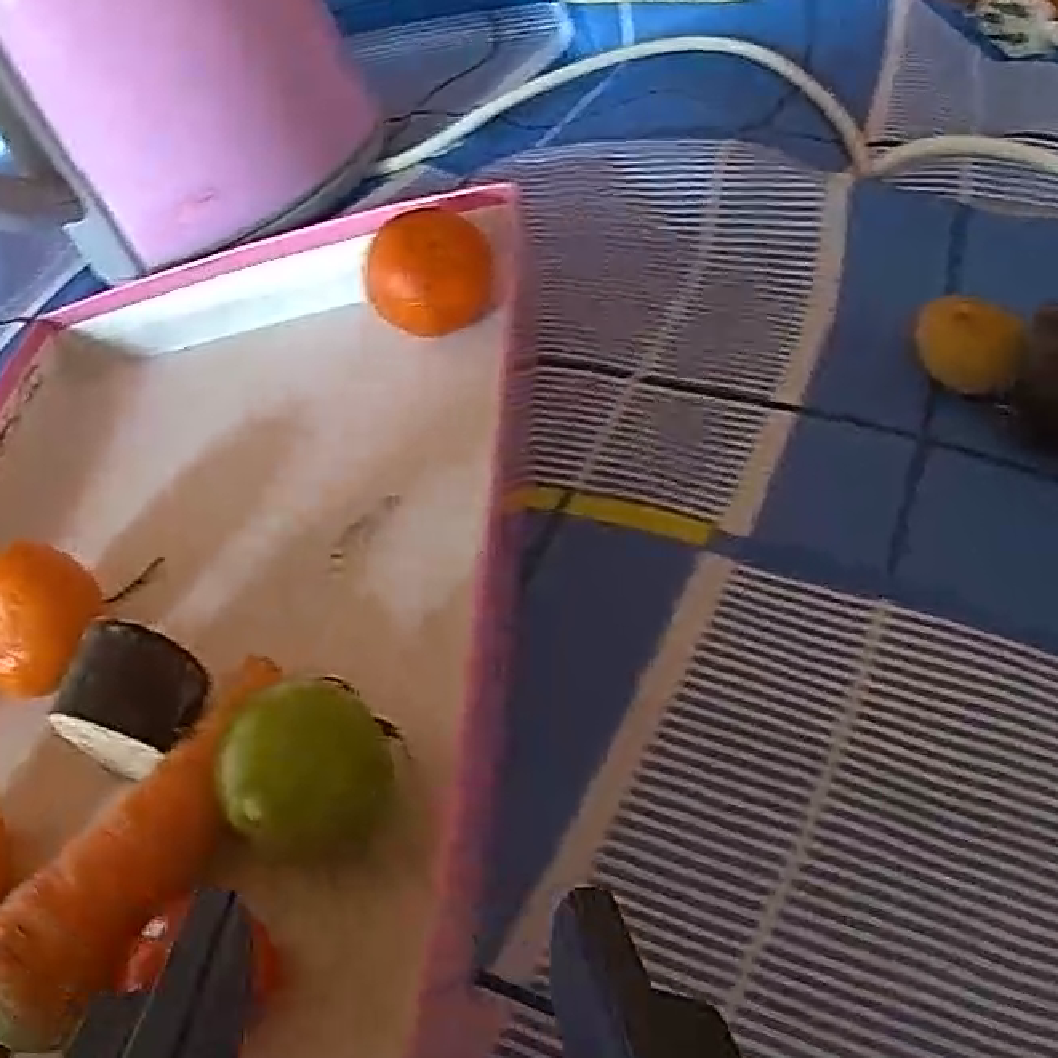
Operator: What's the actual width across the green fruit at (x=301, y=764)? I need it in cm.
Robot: 3.3 cm
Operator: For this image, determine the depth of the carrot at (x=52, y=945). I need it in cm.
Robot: 17.0 cm
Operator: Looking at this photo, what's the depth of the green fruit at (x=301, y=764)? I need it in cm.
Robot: 17.7 cm
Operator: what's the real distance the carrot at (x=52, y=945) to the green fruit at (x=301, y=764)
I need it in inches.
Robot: 2.3 in
